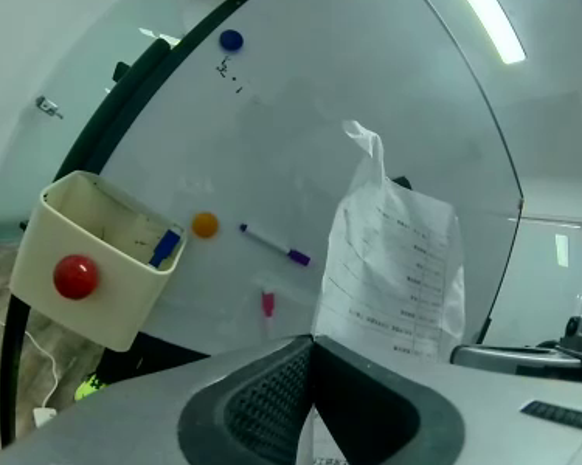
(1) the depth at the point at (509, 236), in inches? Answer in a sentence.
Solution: The depth of the point at (509, 236) is 27.4 in.
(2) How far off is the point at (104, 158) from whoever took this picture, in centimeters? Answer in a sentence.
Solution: In this image, the depth of the point at (104, 158) is roughly 20.5 cm.
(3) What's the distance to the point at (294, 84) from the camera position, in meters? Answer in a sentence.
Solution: The distance from the camera to the point at (294, 84) is 0.271 m.
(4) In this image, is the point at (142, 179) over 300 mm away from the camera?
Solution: No
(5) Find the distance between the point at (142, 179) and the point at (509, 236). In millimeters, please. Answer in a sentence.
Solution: The point at (509, 236) lies at a distance from the point at (142, 179) of about 1105 mm.
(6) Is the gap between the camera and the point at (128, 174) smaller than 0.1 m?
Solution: No
